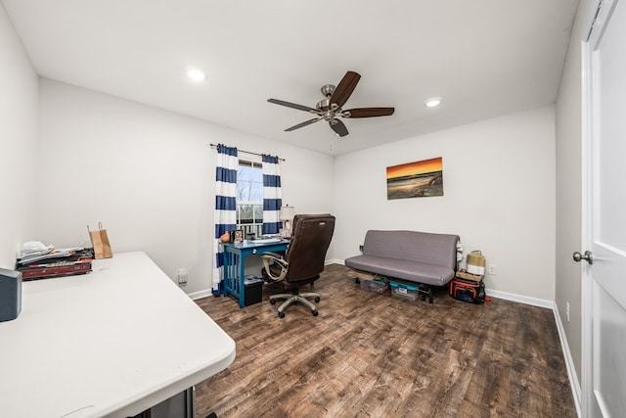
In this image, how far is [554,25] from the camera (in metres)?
1.54

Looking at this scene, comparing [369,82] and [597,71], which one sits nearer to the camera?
[597,71]

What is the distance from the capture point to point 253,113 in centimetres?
284

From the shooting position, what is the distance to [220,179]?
3119 mm

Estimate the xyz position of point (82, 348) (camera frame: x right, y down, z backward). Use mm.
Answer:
(-710, 431, -680)

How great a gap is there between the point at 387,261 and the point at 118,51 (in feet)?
12.3

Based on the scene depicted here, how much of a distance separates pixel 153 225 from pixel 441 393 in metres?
3.21

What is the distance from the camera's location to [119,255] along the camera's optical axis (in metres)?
2.23

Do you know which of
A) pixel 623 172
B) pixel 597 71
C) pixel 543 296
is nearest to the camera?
pixel 623 172

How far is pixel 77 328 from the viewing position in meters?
0.80

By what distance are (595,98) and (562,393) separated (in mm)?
1773

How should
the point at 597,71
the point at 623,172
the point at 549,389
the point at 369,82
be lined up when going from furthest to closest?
1. the point at 369,82
2. the point at 549,389
3. the point at 597,71
4. the point at 623,172

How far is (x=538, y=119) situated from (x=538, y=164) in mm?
549

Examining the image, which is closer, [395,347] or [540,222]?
[395,347]

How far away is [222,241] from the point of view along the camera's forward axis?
3047mm

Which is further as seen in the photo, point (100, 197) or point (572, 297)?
point (100, 197)

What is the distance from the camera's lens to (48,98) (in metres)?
2.14

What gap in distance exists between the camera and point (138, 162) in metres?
2.59

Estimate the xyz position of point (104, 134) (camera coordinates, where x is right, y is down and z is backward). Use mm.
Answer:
(-2267, -807, -2395)

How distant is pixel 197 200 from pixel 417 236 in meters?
3.34

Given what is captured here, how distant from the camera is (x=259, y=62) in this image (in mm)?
1907

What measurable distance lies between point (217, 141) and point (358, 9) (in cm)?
247

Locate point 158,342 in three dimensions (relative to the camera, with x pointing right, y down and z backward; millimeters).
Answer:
(-493, 425, -706)
